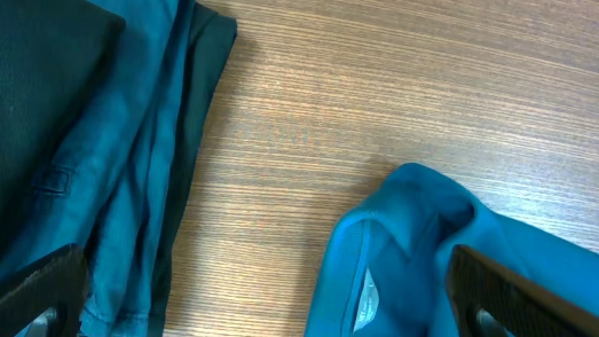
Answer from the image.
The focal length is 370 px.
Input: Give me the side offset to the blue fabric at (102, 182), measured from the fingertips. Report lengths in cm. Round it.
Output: 8 centimetres to the left.
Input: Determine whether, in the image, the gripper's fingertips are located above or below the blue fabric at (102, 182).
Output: Below.
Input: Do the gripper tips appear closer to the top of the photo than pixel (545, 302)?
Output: Yes.
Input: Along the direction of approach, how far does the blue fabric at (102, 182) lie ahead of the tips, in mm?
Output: Around 88 millimetres.
